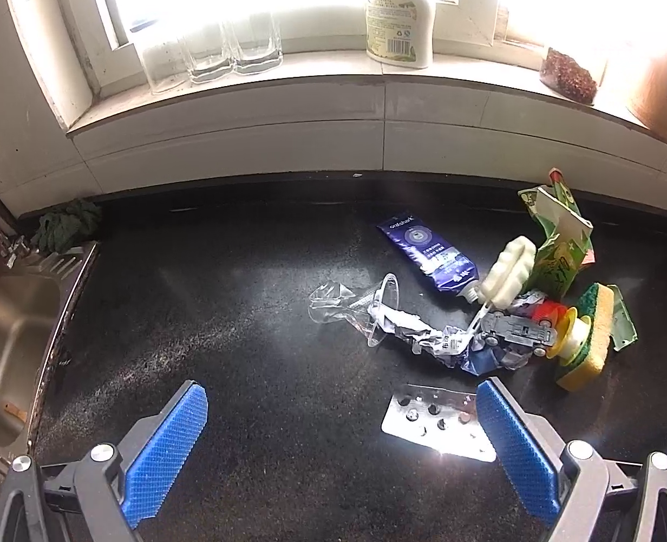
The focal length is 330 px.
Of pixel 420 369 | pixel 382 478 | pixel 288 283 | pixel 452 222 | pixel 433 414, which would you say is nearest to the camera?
pixel 382 478

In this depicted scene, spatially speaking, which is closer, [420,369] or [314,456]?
[314,456]

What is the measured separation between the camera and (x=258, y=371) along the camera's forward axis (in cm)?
30.6

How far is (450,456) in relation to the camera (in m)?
0.245

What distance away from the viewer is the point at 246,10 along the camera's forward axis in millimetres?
296

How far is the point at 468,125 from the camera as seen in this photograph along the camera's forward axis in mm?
336

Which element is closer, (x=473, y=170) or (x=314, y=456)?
(x=314, y=456)

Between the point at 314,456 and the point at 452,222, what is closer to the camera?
the point at 314,456

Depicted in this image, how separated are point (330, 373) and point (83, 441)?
0.976ft

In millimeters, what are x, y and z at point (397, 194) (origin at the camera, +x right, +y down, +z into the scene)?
(80, -98, 412)

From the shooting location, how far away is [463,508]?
21.5 centimetres

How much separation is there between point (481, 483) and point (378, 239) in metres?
0.286

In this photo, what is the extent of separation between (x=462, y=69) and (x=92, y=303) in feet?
1.801

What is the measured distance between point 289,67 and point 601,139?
396mm

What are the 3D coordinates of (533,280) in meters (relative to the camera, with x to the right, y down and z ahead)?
(0.199, 0.007, 0.290)

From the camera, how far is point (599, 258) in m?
0.355

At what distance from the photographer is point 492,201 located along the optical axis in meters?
0.400

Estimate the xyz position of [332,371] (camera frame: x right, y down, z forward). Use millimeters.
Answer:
(-1, 93, 302)

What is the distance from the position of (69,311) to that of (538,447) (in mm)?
518

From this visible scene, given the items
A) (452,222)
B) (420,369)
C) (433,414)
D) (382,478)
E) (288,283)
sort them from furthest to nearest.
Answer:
(452,222) → (288,283) → (420,369) → (433,414) → (382,478)

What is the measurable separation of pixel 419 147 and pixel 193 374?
0.356 m

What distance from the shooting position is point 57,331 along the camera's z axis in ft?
1.100

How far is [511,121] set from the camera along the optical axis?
1.040 feet
